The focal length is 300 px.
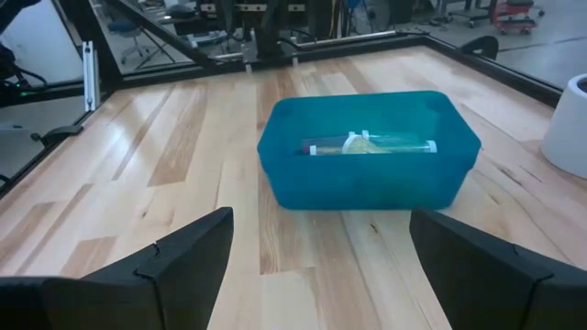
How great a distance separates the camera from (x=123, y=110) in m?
0.563

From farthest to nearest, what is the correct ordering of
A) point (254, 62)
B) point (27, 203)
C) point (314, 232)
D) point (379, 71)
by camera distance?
1. point (254, 62)
2. point (379, 71)
3. point (27, 203)
4. point (314, 232)

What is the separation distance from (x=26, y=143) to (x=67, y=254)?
33.4 centimetres

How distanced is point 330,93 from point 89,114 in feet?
1.518

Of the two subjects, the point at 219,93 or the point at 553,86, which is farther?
the point at 219,93

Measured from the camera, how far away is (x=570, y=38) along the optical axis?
259.1cm

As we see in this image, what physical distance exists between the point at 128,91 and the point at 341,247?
24.19 inches

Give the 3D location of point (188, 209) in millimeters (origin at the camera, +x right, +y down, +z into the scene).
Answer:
(-111, 45, 313)

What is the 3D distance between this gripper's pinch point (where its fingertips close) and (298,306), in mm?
134

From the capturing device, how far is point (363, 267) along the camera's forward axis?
234 millimetres

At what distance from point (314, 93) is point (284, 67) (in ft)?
0.549

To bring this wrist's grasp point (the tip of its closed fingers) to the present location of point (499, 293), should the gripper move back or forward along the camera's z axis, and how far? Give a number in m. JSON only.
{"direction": "back", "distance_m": 0.044}

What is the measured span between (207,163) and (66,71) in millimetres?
3535

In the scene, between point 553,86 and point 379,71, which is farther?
point 379,71

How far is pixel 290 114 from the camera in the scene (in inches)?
13.72

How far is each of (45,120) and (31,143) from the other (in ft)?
0.326

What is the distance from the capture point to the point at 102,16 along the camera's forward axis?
0.616m

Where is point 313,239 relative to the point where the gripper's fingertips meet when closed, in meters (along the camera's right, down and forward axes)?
(0.006, 0.046, 0.152)

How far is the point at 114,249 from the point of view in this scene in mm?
277

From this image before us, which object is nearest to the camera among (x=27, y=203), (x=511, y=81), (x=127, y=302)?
(x=127, y=302)

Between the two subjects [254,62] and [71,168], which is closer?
[71,168]

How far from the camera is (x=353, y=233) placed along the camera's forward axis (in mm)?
262

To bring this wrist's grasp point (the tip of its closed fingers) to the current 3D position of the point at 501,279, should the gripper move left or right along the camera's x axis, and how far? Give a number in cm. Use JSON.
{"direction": "right", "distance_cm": 3.5}

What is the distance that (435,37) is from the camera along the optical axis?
2.192 feet

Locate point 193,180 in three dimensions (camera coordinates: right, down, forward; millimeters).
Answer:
(-121, 16, 355)

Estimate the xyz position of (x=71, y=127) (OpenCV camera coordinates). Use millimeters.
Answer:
(-382, -66, 506)

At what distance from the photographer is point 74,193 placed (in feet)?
1.174
